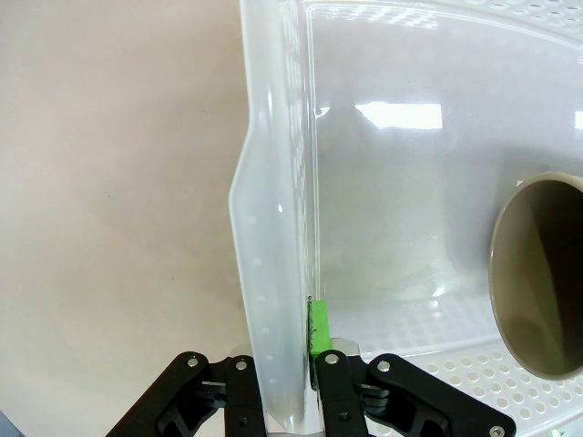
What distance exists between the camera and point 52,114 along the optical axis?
0.459 ft

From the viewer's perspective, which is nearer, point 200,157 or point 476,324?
point 200,157

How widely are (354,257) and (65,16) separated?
21.0cm

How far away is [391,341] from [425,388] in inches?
4.97

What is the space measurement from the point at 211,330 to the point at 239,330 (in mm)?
17

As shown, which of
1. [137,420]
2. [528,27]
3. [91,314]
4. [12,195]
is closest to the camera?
[137,420]

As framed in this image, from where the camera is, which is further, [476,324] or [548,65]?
[476,324]

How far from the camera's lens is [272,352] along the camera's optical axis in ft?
0.294

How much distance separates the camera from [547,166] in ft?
0.491

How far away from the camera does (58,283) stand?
177mm

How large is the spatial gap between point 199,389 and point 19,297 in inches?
7.57

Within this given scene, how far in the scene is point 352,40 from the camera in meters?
0.141

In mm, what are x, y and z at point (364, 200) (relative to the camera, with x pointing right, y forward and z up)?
(42, 171, 13)

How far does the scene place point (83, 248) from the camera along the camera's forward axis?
0.551 feet

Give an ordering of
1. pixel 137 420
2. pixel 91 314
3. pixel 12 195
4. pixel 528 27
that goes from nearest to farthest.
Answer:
pixel 137 420 < pixel 528 27 < pixel 12 195 < pixel 91 314

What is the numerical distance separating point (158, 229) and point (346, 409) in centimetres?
12.9

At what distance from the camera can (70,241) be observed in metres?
0.166

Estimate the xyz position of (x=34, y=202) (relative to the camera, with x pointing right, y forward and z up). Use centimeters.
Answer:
(-14.9, 15.6, 1.4)

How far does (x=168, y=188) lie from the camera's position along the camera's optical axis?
15.7cm

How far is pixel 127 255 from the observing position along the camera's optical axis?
170 mm

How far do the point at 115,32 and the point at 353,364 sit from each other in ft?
0.577

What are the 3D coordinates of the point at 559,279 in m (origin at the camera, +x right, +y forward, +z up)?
(0.180, 0.161, -0.036)

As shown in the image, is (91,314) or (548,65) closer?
(548,65)
